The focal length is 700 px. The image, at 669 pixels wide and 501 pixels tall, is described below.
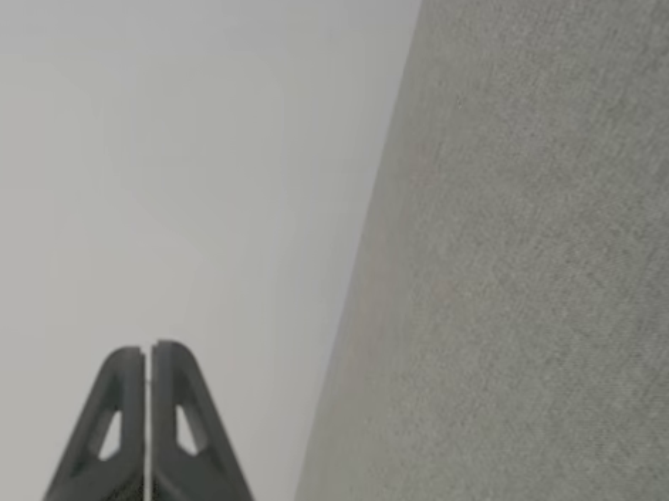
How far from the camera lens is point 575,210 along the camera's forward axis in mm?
238

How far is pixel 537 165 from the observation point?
0.850 feet

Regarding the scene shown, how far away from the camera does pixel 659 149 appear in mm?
206

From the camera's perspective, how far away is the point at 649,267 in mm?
207

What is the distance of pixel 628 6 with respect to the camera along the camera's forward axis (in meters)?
0.219

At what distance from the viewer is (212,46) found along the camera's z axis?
519 millimetres

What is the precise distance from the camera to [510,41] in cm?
28.2

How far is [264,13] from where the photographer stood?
1.711 ft

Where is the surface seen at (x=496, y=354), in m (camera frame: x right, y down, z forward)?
(0.056, 0.038, 0.280)

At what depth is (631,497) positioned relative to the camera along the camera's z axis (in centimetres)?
21.2
